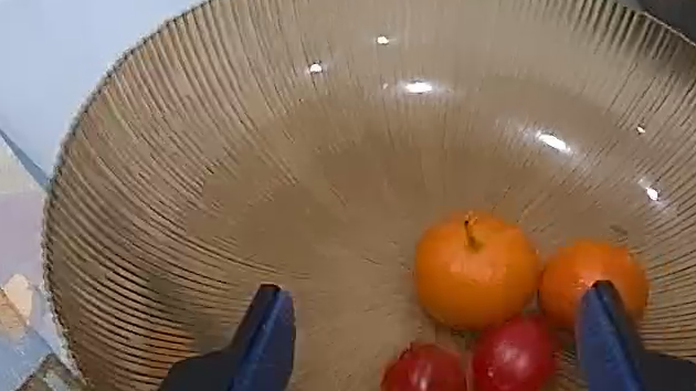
Q1. How wide is the large orange at (473, 263) from the gripper's point of view? Answer in centimeters. Answer in JSON.
A1. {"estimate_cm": 4.4}

Q2. Ranking the tomato at (516, 352) and the tan bowl at (307, 118) by distance from the camera, which comes out farther? Answer in JSON.
A2. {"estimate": "tan bowl"}

Q3. How far does the camera sit from the large orange at (473, 263)? Answer in centimeters. Answer in JSON.
A3. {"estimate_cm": 23.1}

